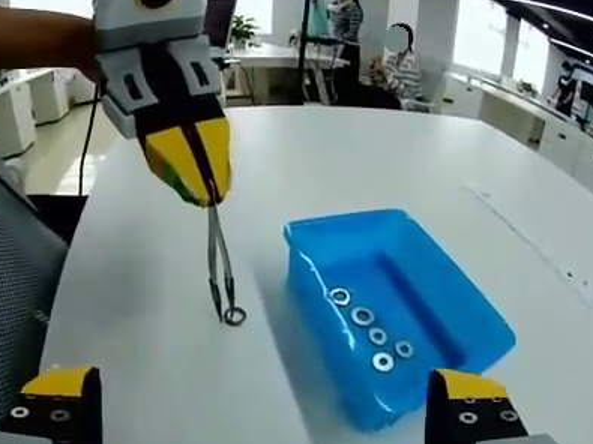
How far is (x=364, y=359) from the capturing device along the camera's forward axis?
0.696 ft

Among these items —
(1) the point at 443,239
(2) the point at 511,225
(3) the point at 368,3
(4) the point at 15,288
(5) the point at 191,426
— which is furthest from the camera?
(3) the point at 368,3

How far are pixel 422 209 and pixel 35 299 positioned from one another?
1.520ft

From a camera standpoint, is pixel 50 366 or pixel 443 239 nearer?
pixel 50 366

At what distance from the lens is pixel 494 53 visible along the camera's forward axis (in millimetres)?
4068

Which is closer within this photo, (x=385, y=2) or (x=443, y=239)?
(x=443, y=239)

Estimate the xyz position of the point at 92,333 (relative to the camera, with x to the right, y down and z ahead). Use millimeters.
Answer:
(-158, 87, 200)

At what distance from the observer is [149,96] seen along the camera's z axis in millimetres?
163

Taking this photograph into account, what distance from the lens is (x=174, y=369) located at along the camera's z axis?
0.19 meters

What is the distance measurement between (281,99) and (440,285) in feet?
9.24

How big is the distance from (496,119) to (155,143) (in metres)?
3.39

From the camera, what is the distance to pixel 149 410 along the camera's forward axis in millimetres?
162

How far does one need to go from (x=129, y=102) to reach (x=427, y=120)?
86.3 centimetres

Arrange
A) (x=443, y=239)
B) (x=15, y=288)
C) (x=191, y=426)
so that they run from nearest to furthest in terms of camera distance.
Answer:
1. (x=191, y=426)
2. (x=15, y=288)
3. (x=443, y=239)

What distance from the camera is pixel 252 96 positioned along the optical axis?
295.4cm

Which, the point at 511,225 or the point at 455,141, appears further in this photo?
the point at 455,141

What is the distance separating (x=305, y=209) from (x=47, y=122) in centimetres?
418.1

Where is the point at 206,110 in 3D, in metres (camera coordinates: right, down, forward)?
(-0.052, -0.066, 0.173)

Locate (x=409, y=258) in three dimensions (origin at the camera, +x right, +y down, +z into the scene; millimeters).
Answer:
(105, 33, 282)

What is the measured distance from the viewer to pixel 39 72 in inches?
96.99

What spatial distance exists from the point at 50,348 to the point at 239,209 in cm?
25.1

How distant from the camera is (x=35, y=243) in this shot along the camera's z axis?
234mm

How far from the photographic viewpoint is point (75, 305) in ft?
0.72
